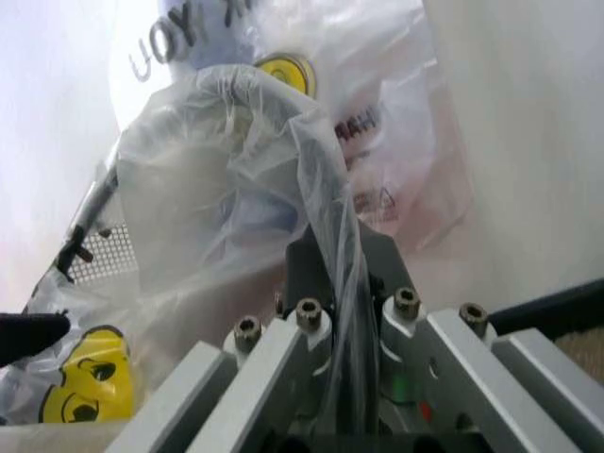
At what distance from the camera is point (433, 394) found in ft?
0.27

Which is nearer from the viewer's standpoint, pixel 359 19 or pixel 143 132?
pixel 143 132

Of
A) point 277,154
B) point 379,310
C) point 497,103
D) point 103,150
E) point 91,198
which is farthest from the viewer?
point 103,150

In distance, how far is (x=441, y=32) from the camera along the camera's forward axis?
0.30 meters

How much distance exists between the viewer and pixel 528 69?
301 mm

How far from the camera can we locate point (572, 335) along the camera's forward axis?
1.247 feet

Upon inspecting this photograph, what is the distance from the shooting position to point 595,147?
31.3cm

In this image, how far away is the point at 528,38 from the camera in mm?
292

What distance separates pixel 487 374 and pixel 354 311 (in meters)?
0.04

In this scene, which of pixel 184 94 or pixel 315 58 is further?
pixel 315 58

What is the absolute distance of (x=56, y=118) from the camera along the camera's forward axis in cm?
43.3

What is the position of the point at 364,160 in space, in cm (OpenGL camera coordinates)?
(6.8, 5.3, -31.8)

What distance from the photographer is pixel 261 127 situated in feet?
0.44

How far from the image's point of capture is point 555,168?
1.074 feet

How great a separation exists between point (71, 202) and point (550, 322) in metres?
0.70

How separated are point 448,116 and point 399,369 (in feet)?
0.75

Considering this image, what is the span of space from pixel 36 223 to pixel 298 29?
0.52 m

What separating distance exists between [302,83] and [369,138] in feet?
0.27

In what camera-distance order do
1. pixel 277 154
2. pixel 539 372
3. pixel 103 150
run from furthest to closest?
pixel 103 150 → pixel 277 154 → pixel 539 372

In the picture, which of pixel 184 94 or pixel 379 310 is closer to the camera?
pixel 379 310

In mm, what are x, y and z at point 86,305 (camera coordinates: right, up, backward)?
(-131, -35, -186)

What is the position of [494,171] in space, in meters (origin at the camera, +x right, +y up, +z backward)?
(0.218, 0.048, -0.340)

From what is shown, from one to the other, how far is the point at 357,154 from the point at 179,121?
207 millimetres
